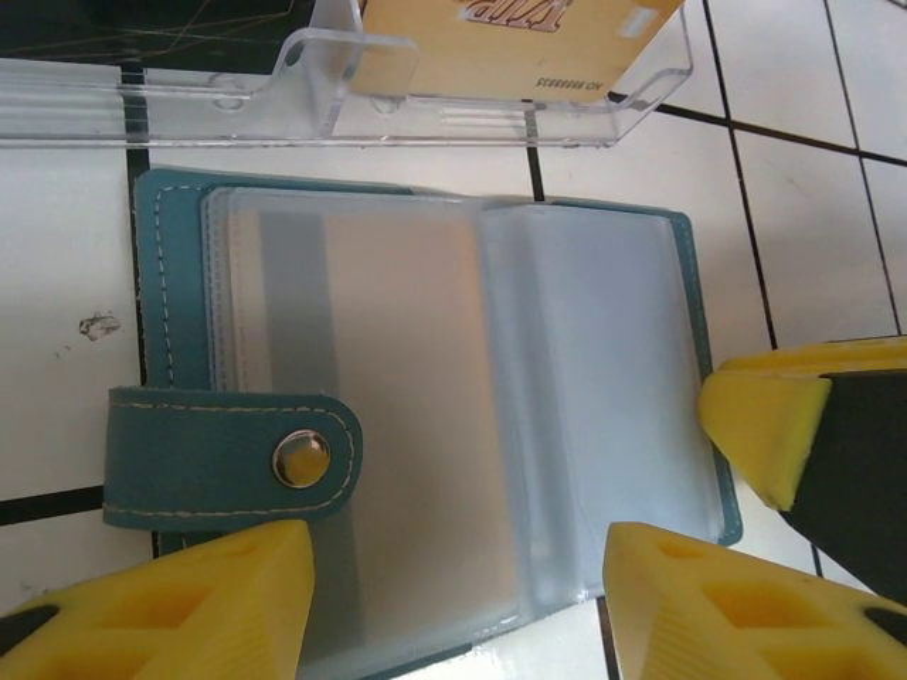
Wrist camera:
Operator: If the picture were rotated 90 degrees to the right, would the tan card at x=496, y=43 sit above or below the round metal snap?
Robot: below
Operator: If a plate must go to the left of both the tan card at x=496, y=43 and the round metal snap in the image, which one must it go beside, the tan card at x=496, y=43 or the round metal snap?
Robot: the round metal snap
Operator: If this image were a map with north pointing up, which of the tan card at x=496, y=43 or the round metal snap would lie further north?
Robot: the tan card
